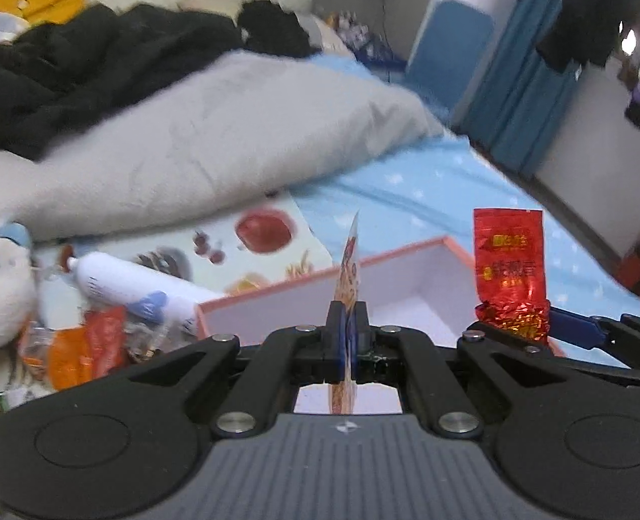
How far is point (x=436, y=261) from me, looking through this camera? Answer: Around 19.9 in.
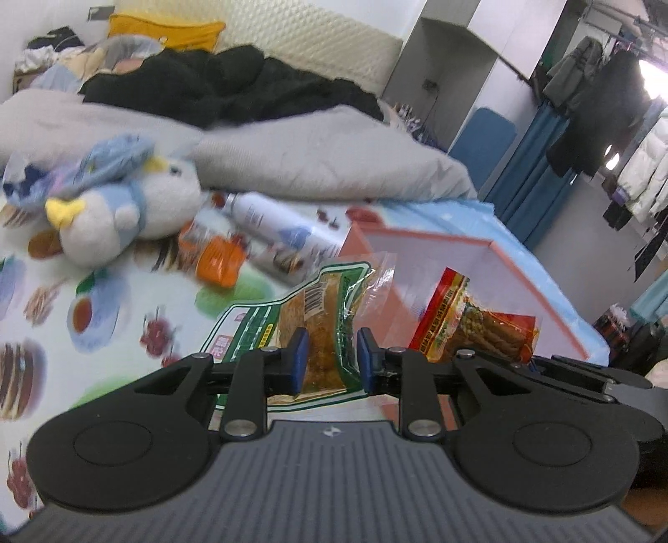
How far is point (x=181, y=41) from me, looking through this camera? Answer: Around 45.5 in.
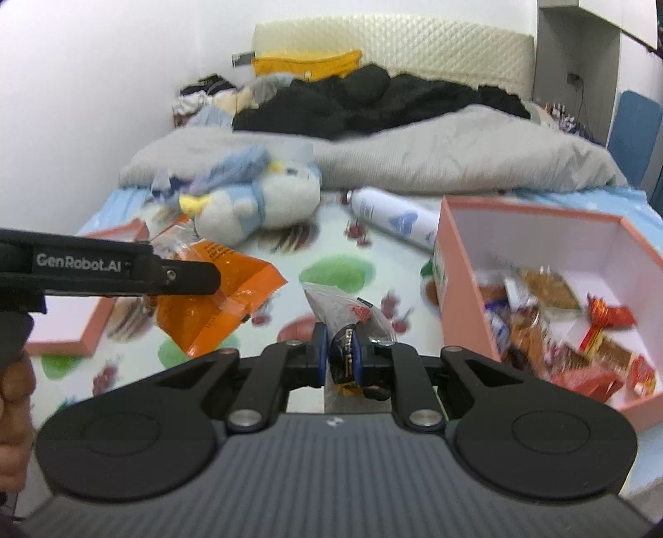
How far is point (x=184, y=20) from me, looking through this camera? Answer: Around 54.6 in.
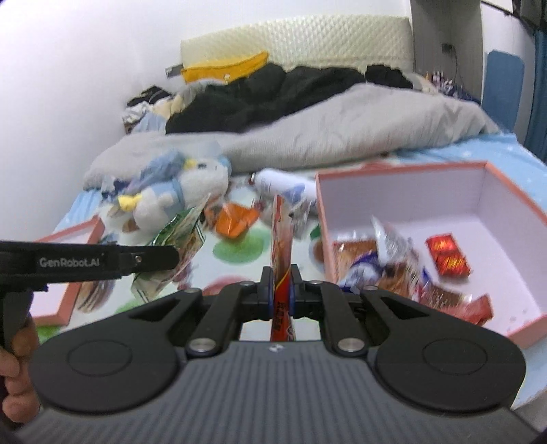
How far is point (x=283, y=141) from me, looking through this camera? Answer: Around 24.3 in.
